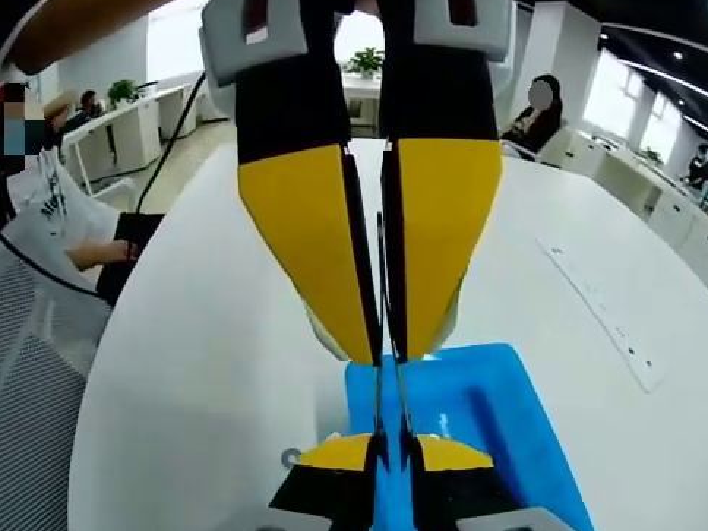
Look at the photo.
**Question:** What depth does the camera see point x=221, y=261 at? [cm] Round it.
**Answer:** Approx. 34 centimeters.

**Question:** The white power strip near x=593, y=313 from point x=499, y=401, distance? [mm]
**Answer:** Approx. 226 millimeters.

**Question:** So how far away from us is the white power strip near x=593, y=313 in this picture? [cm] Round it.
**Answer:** Approx. 30 centimeters.

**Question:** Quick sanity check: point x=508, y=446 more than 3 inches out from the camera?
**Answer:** Yes.

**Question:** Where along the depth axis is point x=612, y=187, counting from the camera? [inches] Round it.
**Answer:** Approx. 83 inches.

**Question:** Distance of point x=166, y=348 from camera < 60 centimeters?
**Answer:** Yes.

